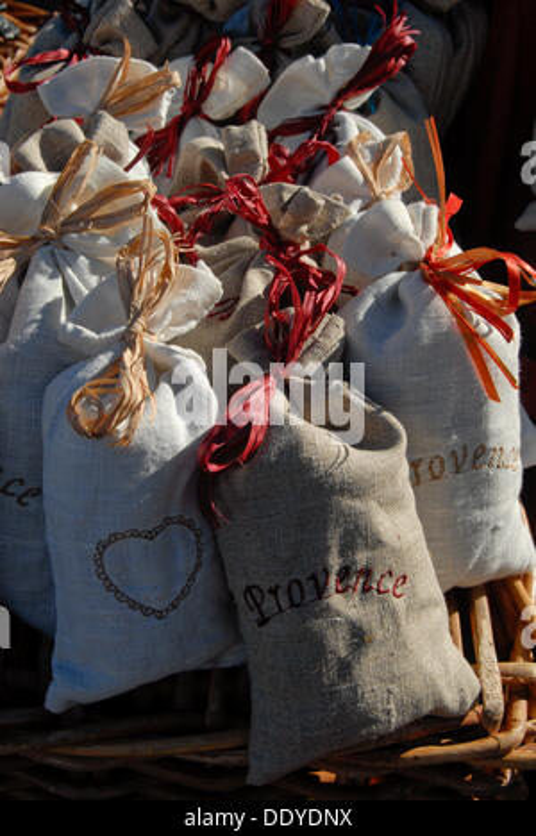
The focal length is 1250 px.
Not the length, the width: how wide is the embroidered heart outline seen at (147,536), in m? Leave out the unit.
0.032
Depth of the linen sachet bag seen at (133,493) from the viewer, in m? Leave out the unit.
0.369
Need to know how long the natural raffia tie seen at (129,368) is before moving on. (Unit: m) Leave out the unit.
0.063
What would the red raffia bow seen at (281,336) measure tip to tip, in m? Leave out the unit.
0.108
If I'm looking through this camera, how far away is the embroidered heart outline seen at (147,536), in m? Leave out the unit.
0.372
